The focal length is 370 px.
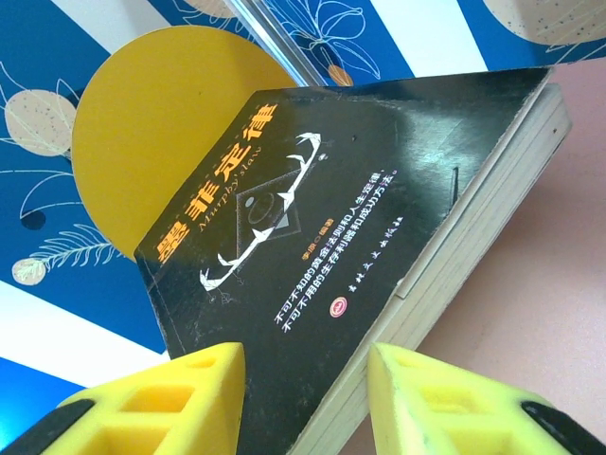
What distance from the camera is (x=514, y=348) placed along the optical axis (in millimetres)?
111

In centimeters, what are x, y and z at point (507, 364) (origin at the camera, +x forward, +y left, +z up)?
(11.0, -6.2, -4.1)

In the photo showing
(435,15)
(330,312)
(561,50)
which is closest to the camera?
(330,312)

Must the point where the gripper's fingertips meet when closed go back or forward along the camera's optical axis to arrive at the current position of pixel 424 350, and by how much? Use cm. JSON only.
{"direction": "forward", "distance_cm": 3.6}

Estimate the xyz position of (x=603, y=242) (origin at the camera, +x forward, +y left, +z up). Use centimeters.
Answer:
(11.2, -9.2, -0.4)

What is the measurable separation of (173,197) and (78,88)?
463 mm

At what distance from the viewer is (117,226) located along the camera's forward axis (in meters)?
0.270

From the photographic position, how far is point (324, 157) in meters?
0.156

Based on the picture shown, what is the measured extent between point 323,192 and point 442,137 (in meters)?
0.047

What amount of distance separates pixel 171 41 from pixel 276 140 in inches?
5.21

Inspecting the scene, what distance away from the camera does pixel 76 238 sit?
0.660m

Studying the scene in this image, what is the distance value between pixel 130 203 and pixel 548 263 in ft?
0.839

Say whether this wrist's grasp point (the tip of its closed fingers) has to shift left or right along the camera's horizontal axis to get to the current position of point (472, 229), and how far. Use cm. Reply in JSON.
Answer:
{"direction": "right", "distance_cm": 4.6}

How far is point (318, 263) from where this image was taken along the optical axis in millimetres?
121

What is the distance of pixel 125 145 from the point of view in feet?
0.853

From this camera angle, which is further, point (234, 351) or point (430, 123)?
point (430, 123)

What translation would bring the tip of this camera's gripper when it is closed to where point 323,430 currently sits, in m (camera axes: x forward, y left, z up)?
(0.000, -0.004, -0.018)

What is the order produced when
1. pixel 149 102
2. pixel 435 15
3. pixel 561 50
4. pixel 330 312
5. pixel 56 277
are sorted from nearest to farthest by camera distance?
pixel 330 312 < pixel 149 102 < pixel 561 50 < pixel 435 15 < pixel 56 277

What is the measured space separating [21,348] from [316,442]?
0.787m

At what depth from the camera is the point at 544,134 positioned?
0.347 feet

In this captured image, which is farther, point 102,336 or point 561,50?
point 102,336

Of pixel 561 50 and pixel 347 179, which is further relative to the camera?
pixel 561 50

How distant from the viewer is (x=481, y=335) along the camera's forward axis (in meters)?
0.120

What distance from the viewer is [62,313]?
685 mm

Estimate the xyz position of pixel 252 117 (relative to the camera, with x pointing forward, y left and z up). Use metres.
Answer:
(0.250, 0.033, 0.074)

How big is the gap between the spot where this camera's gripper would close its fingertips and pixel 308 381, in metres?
0.008

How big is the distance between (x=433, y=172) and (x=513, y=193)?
0.078 feet
